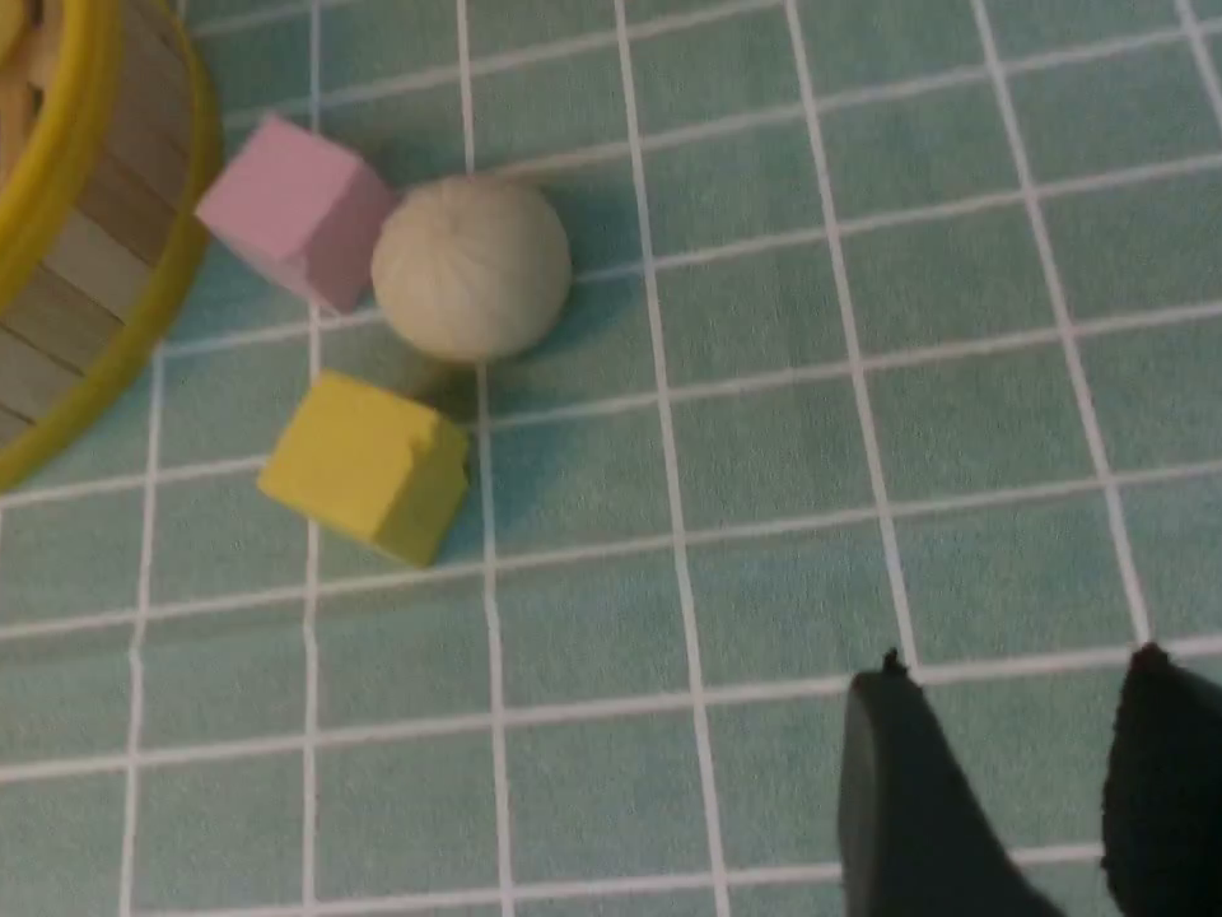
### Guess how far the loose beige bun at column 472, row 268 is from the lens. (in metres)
I'd estimate 0.283 metres.

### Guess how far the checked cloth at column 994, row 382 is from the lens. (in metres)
I'd estimate 0.277 metres.

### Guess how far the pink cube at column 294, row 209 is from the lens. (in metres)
I'd estimate 0.305 metres.

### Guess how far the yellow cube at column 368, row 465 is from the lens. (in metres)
I'd estimate 0.272 metres.

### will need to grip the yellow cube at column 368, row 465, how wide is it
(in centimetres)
That'd be about 4.7 centimetres.

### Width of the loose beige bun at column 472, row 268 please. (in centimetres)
Looks like 5.1 centimetres.

